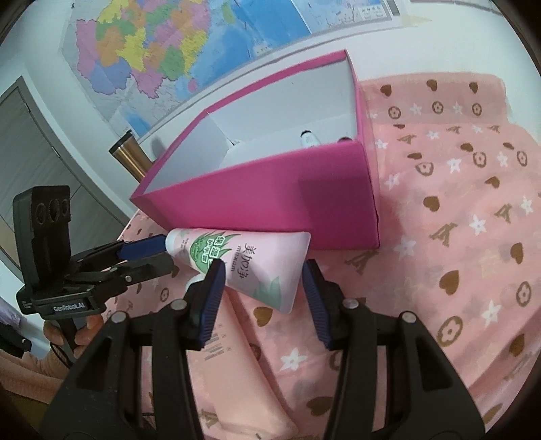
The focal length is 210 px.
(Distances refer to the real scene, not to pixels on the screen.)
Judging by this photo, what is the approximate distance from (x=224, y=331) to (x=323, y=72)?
33.4 cm

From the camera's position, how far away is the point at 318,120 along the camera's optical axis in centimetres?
31.5

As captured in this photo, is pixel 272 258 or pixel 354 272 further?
pixel 354 272

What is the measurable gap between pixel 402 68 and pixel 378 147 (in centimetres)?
15.1

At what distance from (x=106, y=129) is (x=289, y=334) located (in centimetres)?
93.5

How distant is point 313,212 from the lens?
0.136 m

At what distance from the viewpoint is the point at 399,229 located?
14.4cm

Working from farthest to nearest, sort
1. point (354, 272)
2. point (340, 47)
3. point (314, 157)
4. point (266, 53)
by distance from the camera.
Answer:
point (266, 53) > point (340, 47) > point (354, 272) > point (314, 157)

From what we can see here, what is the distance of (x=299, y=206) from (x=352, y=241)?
55 mm

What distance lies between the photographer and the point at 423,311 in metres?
0.096

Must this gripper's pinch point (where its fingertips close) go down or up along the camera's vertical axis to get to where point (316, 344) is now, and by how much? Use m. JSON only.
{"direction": "down", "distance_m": 0.057}

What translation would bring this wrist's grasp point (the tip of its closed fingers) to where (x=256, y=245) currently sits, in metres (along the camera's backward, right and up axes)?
(-0.004, -0.005, 0.015)

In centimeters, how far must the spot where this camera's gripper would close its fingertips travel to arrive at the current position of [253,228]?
6.0

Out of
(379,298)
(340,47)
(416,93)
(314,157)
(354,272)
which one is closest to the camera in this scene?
(314,157)

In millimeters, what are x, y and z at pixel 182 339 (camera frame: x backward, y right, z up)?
(-61, -29, -47)

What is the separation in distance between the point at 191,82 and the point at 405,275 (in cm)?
48.4

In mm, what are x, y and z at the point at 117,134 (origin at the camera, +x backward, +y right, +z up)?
(-629, -571, 308)

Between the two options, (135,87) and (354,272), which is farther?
(135,87)

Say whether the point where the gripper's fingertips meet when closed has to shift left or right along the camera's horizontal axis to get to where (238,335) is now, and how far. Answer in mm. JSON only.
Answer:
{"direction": "left", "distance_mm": 20}

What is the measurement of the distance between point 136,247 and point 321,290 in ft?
0.605

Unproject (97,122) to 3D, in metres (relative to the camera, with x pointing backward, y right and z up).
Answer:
(-0.612, -0.699, 0.380)

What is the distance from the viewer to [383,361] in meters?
0.090

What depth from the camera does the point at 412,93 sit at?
0.671 feet

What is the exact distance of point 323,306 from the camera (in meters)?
0.075

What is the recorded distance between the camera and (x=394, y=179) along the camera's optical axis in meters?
0.175

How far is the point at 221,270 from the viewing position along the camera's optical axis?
106 millimetres

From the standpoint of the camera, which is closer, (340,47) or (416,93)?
(416,93)
